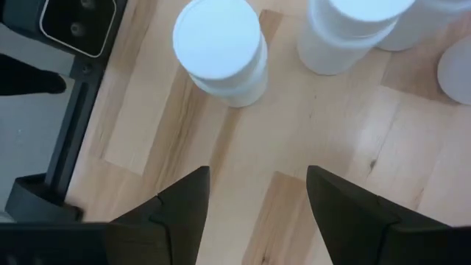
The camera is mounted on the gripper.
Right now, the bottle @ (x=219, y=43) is 59 millimetres from the gripper tips.
